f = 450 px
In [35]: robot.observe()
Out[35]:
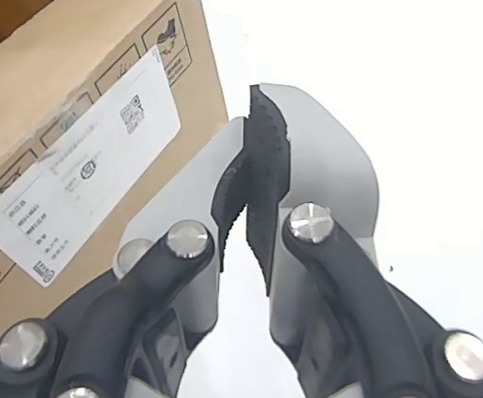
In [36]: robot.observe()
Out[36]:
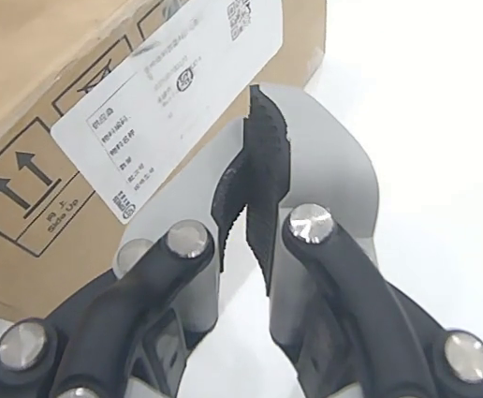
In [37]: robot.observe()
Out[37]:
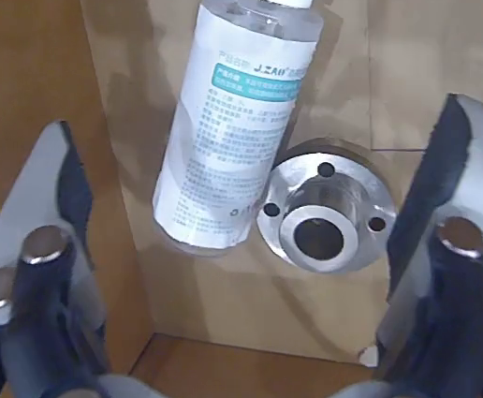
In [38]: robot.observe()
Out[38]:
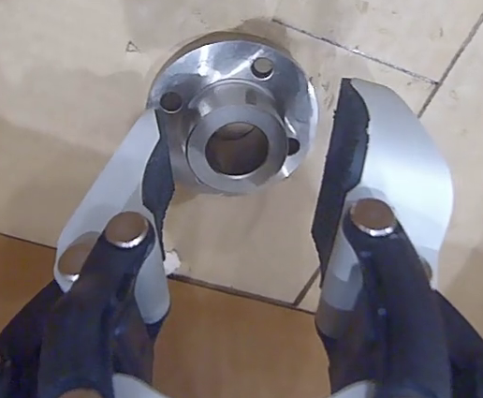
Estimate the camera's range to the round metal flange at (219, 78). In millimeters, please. About 130 millimeters.
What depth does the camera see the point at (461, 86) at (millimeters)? About 143 millimeters.
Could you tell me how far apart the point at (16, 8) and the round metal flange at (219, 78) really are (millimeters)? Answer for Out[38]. About 62 millimeters.
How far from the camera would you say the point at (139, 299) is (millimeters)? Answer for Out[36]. About 78 millimeters.
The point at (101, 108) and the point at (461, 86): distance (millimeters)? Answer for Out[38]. About 118 millimeters.
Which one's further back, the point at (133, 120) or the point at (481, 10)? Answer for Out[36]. The point at (481, 10).
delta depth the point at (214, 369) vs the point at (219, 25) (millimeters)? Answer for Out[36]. About 59 millimeters.
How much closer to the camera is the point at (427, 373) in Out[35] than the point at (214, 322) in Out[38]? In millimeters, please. 108 millimeters.
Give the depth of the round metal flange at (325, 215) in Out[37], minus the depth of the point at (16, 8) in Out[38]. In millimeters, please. 38 millimeters.
